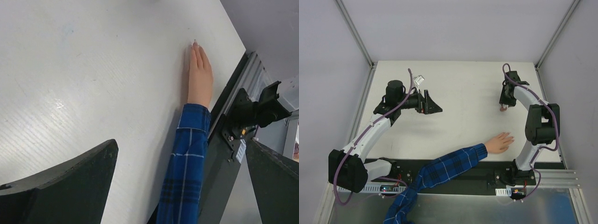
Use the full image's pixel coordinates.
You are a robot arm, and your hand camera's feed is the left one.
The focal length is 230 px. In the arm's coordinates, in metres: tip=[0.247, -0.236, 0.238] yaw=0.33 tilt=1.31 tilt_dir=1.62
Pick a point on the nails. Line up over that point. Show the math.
Nails: pixel (194, 44)
Going straight down, the gripper lands at: (61, 166)
Offset right in the image ≈ 0.235 m
Offset up in the image ≈ 0.294 m
Image right, in the arm's axes = (cos(yaw), sin(yaw)) = (cos(0.33), sin(0.33)) = (0.946, 0.324)
Image up, in the arm's axes = (-sin(yaw), cos(yaw)) = (-0.324, 0.946)
Move = offset right × image right + offset up × image up = 0.235 × (0.946, 0.324) + 0.294 × (-0.324, 0.946) = (0.127, 0.354) m
Target = tip + move = (0.247, -0.236) + (0.127, 0.354) = (0.374, 0.118) m
Length of the move = √(0.127² + 0.354²) = 0.376 m
Lined up before the move (within 0.02 m)? 0.376 ≥ 0.02, so no
